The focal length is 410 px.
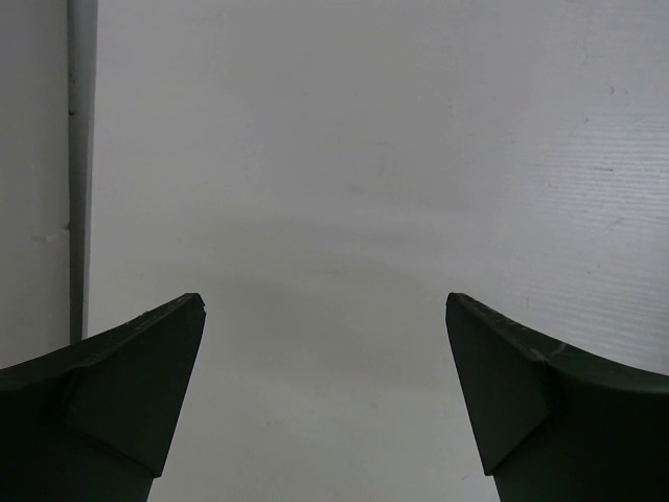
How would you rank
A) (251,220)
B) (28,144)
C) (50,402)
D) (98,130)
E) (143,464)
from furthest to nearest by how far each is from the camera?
(28,144) → (98,130) → (251,220) → (143,464) → (50,402)

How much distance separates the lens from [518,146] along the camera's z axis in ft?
0.813

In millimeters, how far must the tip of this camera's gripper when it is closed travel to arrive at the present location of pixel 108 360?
75

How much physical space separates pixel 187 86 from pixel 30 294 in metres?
0.283

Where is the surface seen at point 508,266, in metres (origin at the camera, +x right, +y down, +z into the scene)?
(0.107, 0.006, 0.255)

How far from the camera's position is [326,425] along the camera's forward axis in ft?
1.006

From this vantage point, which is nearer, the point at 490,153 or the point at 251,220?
the point at 490,153

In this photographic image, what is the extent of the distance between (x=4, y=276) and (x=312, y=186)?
33.0 centimetres

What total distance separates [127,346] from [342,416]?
0.760 feet

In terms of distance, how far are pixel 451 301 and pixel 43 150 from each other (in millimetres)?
458

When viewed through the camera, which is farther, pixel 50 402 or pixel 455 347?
pixel 455 347

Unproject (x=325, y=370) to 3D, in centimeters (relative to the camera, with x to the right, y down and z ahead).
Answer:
(-0.9, 8.4, 30.4)

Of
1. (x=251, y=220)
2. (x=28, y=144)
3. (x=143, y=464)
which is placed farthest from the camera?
(x=28, y=144)

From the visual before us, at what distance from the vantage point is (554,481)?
0.256 feet

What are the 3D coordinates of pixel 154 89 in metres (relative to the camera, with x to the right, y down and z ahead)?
(-0.153, -0.140, 0.339)

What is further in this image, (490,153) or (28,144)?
(28,144)

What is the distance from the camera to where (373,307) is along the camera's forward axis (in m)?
0.287

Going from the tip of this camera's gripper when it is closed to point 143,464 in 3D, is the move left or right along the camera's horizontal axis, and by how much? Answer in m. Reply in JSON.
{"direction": "left", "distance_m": 0.045}

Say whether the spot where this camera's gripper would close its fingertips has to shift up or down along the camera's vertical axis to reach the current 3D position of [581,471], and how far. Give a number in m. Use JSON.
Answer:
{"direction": "down", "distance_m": 0.021}

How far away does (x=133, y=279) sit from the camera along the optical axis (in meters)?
0.362

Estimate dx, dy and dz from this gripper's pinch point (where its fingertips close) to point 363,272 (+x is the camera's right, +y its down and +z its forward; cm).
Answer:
(2.4, -0.5, 13.8)

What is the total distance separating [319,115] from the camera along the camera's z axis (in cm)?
29.0

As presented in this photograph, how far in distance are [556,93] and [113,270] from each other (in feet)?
1.227

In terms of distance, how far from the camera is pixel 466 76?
25.5 centimetres

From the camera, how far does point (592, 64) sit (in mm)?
232

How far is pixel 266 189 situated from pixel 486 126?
6.31 inches

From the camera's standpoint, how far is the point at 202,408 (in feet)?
1.136
